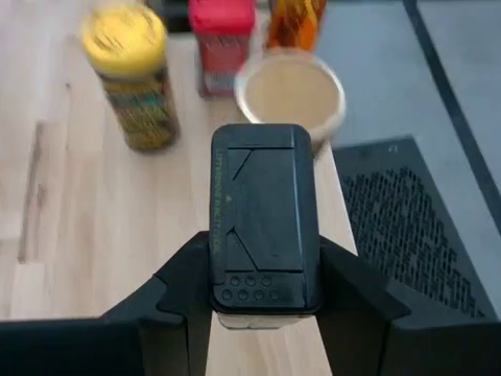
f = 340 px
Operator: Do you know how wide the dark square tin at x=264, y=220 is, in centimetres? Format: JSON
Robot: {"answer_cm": 2.9}
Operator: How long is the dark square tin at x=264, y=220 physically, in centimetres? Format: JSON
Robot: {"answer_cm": 5.5}
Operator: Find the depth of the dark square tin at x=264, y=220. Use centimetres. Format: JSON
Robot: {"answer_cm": 9.2}
